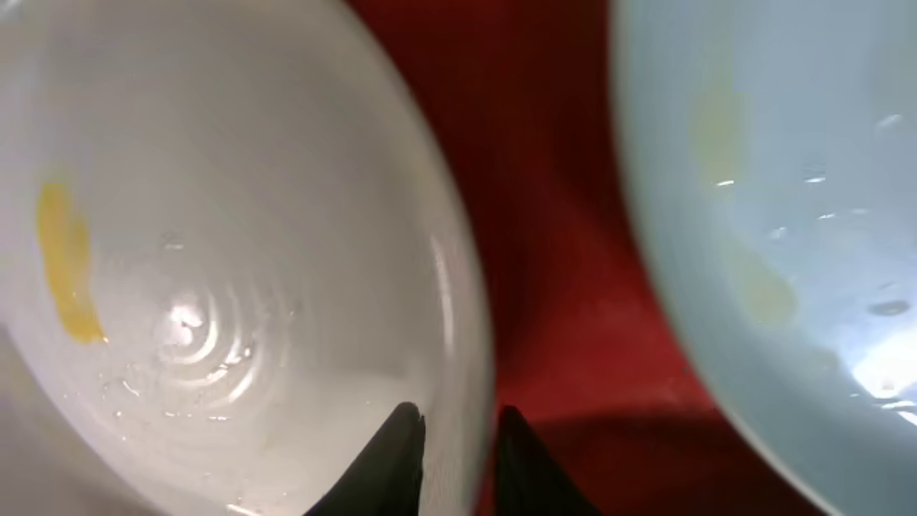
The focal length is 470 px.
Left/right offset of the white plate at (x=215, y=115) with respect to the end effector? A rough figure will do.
6 centimeters left.
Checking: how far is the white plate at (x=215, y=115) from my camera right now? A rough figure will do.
About 11 centimeters.
